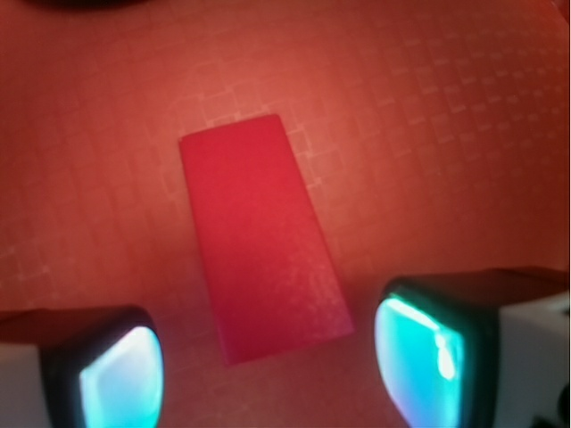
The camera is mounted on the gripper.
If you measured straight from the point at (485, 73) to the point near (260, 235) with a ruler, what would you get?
10.0 centimeters
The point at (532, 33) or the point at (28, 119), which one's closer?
the point at (28, 119)
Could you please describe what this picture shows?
A plain red rectangular block lies on a textured reddish-orange surface, with two gripper fingers with glowing cyan tips at the lower left and right.
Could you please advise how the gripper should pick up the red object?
Please close the fingers gently on its two long opposite sides, then lift it straight up.
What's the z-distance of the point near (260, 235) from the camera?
7.2 centimeters
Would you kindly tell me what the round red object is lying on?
The red object is actually rectangular rather than round, and it is lying on a textured reddish-orange surface.
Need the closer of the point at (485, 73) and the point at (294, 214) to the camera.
the point at (294, 214)
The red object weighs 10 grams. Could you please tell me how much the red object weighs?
The red object weighs 10 grams.
